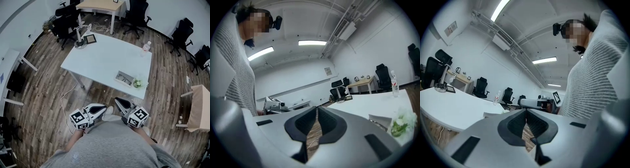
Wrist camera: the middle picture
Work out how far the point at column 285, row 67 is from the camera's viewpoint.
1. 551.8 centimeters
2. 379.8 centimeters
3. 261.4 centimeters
3.
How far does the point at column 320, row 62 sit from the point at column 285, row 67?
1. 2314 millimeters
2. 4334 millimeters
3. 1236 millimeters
1.
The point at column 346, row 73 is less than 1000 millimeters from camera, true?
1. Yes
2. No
2.
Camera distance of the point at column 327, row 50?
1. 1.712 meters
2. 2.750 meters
2.
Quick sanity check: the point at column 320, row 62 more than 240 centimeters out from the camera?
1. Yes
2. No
1.
